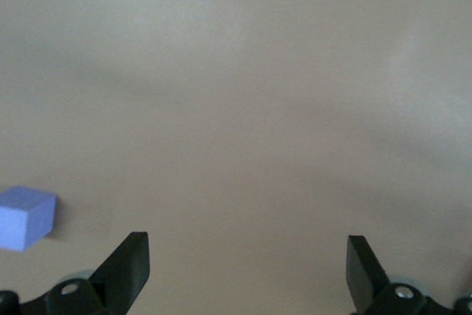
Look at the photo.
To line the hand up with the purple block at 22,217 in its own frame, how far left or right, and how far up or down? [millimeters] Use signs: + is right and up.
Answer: (-315, -83)
